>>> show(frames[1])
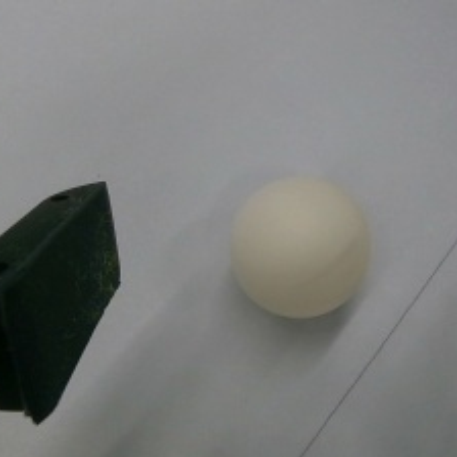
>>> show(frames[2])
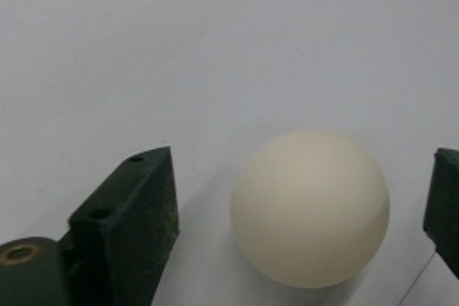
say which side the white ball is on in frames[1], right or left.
right

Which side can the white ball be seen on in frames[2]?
right

